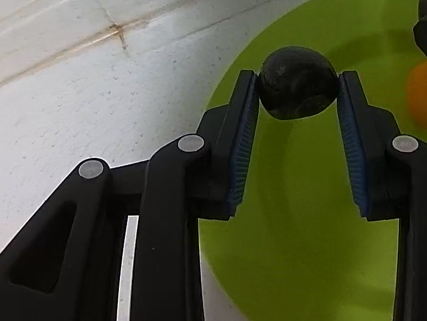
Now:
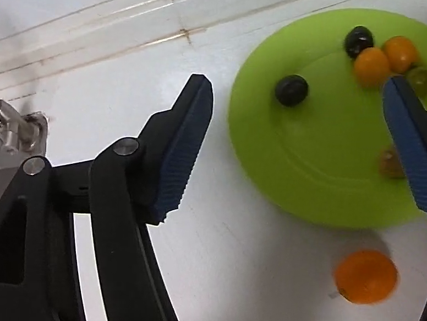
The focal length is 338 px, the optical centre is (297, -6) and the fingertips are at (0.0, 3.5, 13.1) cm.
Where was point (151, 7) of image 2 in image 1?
out of view
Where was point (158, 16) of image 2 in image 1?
[73, 9]
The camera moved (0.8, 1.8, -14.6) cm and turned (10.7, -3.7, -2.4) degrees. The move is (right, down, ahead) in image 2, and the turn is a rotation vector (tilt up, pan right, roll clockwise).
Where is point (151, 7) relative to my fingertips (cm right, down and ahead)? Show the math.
Same point in image 1: out of view, so can't triangulate
Depth: about 33.8 cm
Right of the camera: about -15.6 cm
Down from the camera: about 1.4 cm
From the fingertips = (right, down, depth) - fingertips = (-15.6, 1.4, 33.8) - (0.0, 3.5, 13.1) = (-15.6, -2.1, 20.7) cm
Between the fingers? no
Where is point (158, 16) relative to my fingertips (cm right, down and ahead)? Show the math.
Same point in image 1: (73, 9)
Lens distortion: too large to triangulate
Depth: about 34.3 cm
Right of the camera: about -15.0 cm
Down from the camera: about 2.4 cm
From the fingertips = (right, down, depth) - fingertips = (-15.0, 2.4, 34.3) - (0.0, 3.5, 13.1) = (-15.0, -1.1, 21.2) cm
Between the fingers? no
